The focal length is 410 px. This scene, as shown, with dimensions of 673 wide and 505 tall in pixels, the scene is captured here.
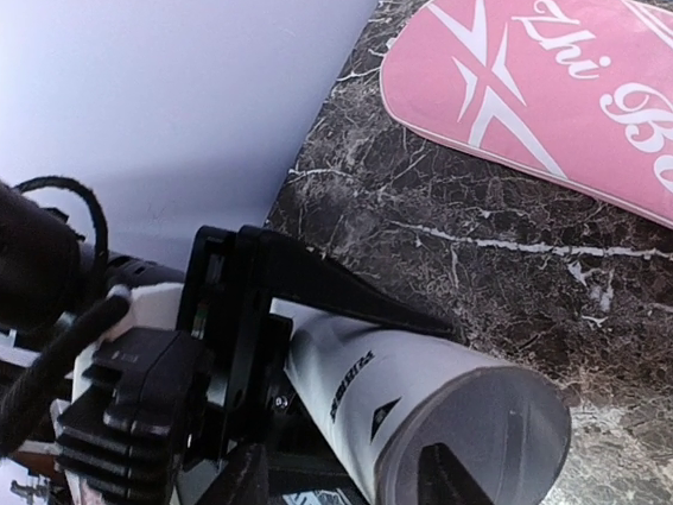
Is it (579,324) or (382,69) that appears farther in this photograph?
(382,69)

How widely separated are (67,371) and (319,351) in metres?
0.101

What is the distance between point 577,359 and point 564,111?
7.50 inches

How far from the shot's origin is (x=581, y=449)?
20.0cm

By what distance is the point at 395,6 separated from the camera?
53.8 centimetres

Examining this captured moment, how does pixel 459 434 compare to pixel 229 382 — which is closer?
pixel 459 434

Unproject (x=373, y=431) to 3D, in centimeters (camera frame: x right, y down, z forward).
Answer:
(1.0, 4.8, 10.1)

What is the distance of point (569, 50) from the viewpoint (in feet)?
0.928

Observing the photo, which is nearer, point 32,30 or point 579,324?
point 579,324

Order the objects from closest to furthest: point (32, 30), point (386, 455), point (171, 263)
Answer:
point (386, 455), point (32, 30), point (171, 263)

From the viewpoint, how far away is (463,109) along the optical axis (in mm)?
360

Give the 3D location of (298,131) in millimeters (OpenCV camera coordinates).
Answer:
(-62, -197, 643)

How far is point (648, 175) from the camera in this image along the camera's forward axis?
20.7 cm

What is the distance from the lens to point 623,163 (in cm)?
22.5

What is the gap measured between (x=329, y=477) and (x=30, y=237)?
16.0 centimetres

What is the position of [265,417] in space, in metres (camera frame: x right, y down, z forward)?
(-0.033, 0.077, 0.178)

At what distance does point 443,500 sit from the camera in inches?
2.84

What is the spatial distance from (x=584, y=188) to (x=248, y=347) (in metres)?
0.240

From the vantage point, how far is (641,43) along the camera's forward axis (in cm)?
22.5

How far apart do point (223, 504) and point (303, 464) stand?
11.1 cm

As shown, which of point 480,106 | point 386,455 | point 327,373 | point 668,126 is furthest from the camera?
point 480,106

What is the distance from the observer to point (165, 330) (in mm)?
102

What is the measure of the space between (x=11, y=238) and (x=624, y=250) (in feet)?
1.053
